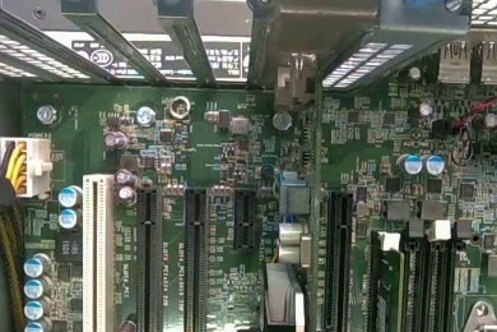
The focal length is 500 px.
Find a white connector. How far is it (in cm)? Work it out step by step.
Pixel: (37, 164)
Endpoints: (26, 138), (26, 197)
Apparent size = 197 − 138 = 59 px
Actual size ≈ 2.2 cm
Distance = focal length × actual size ÷ apparent size = 500 × 2.2 ÷ 59 = 18.6 cm
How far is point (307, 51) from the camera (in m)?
0.14
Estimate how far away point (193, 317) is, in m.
0.22
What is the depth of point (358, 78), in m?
0.18
